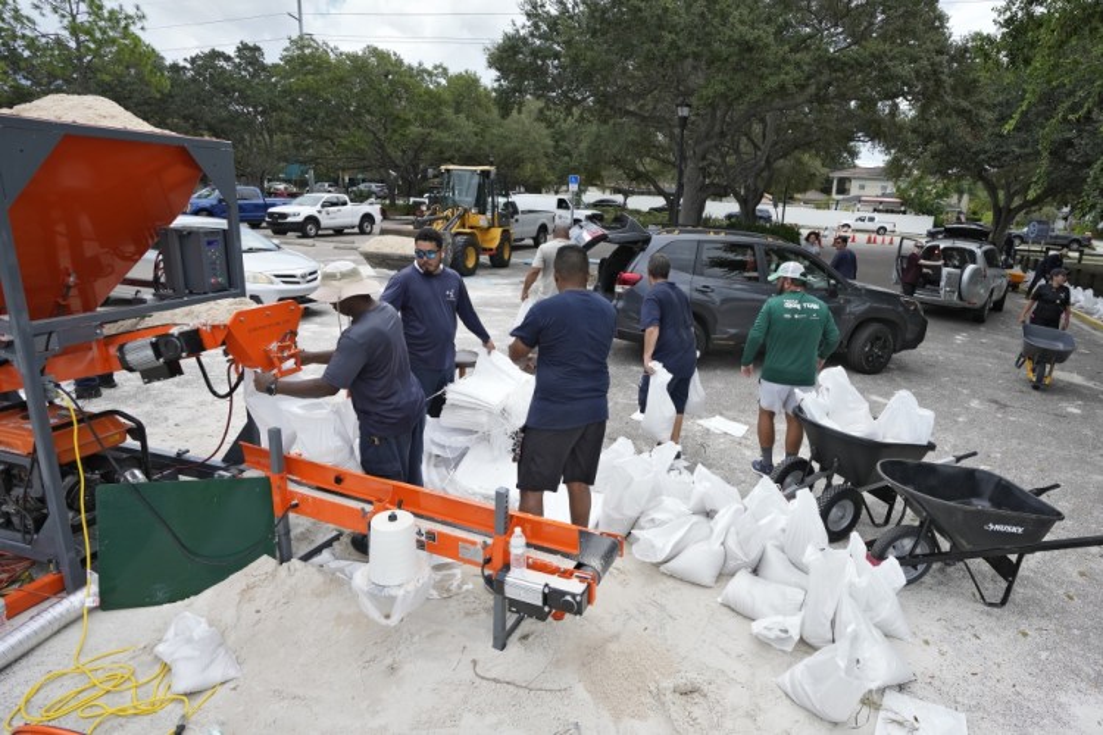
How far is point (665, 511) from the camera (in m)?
4.11
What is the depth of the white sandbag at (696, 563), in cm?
372.9
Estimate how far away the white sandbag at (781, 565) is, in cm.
362.9
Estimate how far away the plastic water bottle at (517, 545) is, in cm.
269.1
